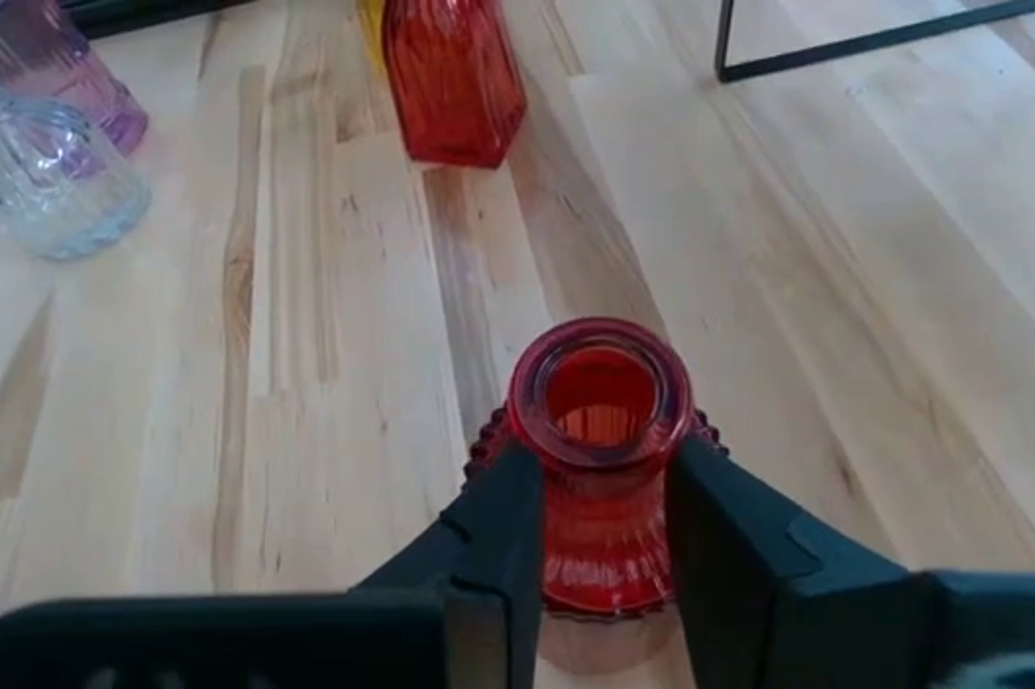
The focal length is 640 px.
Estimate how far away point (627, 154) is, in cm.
31.9
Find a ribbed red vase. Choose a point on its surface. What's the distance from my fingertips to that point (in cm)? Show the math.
Where the fingertips would meet: at (605, 461), depth ≈ 10.9 cm
Ribbed red vase: at (594, 472), depth ≈ 9.9 cm
Forward = object depth - fingertip depth = 9.9 - 10.9 = -1.0 cm
Right of the fingertips ≈ -0.3 cm
Down from the fingertips ≈ 0.0 cm
Total distance = sqrt(forward^2 + right^2 + down^2) = sqrt((-1.0)^2 + (-0.3)^2 + 0.0^2) = 1.0 cm
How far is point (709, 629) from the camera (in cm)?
8.1
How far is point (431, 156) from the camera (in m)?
0.32
